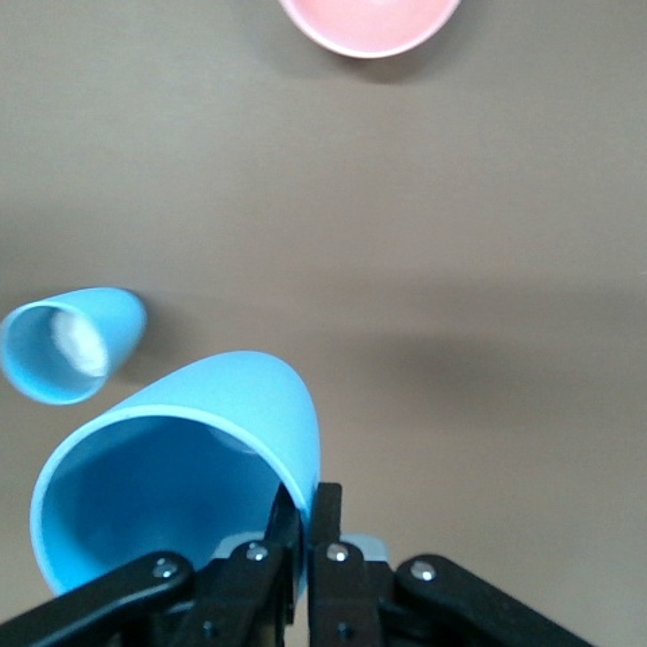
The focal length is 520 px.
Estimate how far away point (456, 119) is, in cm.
42.0
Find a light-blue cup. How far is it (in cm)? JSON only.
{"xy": [64, 344], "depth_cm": 43.5}
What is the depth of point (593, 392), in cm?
48.7
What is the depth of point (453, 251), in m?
0.451
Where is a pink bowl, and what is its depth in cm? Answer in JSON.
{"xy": [357, 27], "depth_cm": 38.1}
